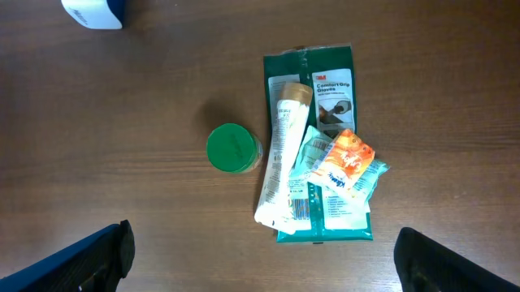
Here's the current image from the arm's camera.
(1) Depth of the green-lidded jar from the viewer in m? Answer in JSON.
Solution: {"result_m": 0.352}
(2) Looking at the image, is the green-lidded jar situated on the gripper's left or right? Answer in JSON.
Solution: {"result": "left"}
